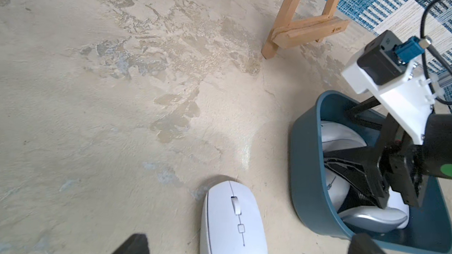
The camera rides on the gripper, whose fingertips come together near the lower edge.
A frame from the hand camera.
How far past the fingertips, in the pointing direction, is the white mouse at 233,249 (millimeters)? 63 millimeters
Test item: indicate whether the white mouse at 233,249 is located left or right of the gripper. left
